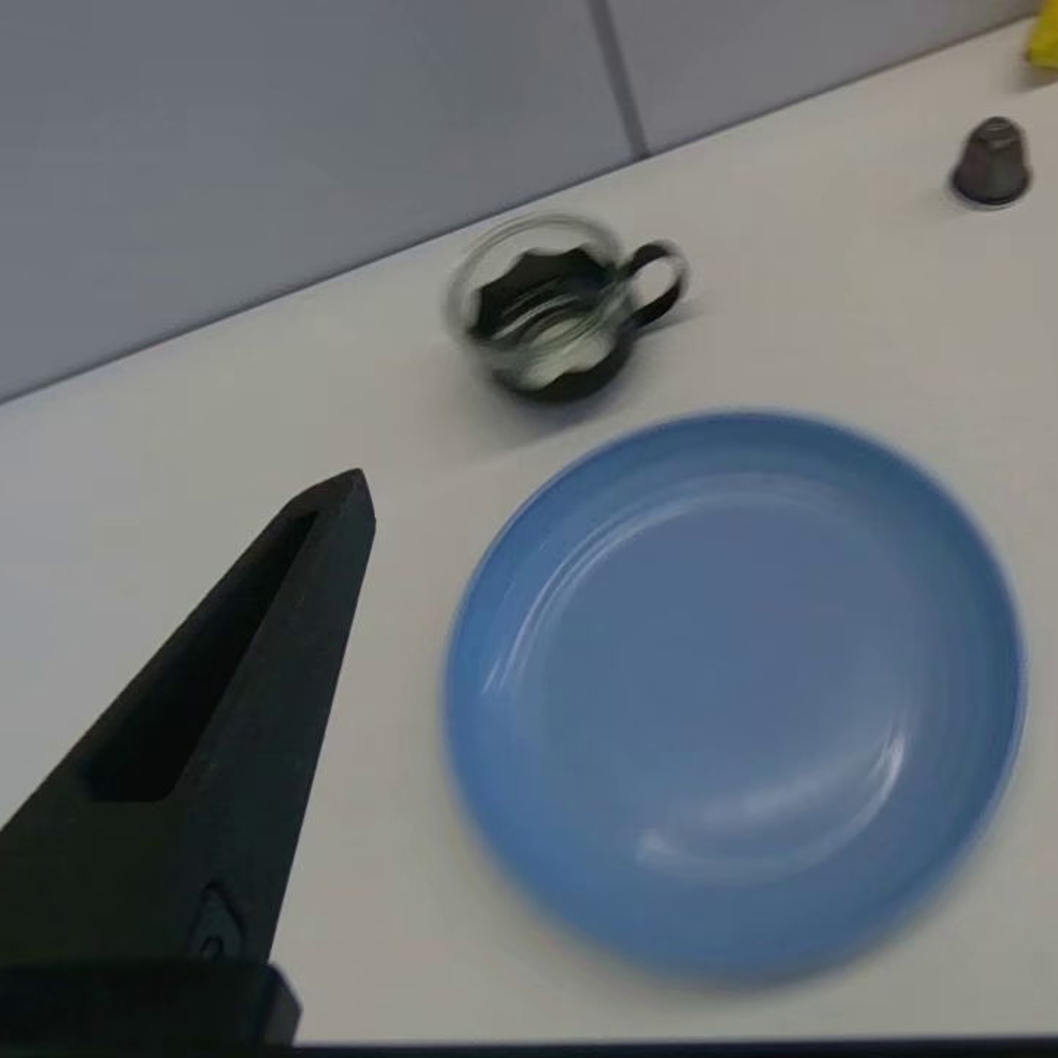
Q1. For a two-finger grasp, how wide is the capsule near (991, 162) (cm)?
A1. It's about 3.5 cm across.

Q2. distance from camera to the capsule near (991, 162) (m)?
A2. About 0.408 m.

